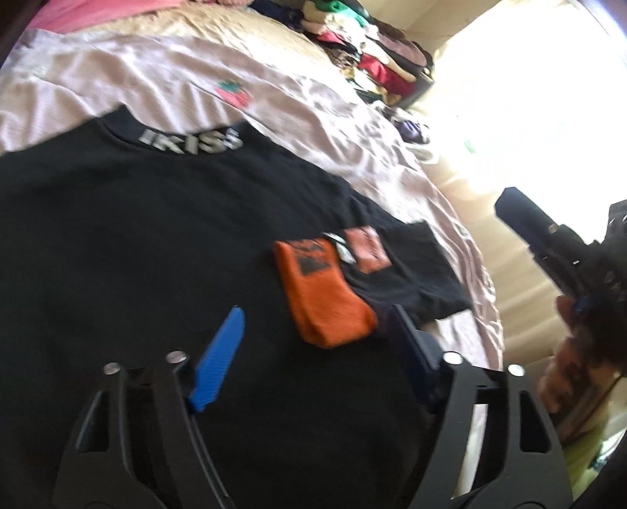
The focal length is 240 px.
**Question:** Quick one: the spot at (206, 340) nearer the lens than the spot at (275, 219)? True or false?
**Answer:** True

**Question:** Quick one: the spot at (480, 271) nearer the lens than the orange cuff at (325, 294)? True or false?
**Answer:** False

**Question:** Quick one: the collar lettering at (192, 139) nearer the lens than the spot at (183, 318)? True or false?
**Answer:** False

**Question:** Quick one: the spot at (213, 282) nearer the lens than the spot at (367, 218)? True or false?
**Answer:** True

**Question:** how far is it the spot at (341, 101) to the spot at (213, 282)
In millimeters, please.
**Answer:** It's about 510 millimeters.

